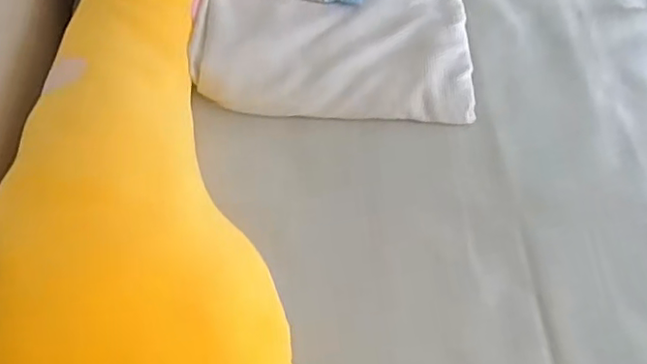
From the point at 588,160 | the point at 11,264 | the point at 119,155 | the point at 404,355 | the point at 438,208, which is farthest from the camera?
the point at 588,160

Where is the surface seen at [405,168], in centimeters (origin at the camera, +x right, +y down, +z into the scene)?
(13.0, -2.1, 100.1)

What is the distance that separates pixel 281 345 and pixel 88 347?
0.757 ft

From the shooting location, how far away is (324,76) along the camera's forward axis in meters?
1.04

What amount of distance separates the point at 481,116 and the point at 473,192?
143 mm

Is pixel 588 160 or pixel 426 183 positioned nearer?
pixel 426 183

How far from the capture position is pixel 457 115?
1.07 m

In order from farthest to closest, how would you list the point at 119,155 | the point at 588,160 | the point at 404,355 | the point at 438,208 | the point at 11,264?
1. the point at 588,160
2. the point at 438,208
3. the point at 404,355
4. the point at 119,155
5. the point at 11,264

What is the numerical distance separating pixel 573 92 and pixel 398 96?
0.34 m

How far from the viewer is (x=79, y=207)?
2.411ft

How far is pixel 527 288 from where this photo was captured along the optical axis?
3.134 ft

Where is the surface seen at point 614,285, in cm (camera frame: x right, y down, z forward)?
(44.1, 15.7, 98.0)

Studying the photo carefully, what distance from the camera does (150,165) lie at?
795mm

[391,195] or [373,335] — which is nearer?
[373,335]

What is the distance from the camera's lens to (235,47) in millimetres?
996

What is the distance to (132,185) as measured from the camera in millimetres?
768

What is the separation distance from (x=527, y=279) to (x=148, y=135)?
60.5 centimetres

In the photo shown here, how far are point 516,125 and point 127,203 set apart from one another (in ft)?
2.27

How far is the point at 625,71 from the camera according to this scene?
1.19 meters

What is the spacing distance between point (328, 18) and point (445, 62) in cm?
21.8

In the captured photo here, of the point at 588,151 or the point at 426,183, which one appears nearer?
the point at 426,183

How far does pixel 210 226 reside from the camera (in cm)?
76.4

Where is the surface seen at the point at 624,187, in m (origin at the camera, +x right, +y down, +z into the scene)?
(0.500, 0.009, 1.075)
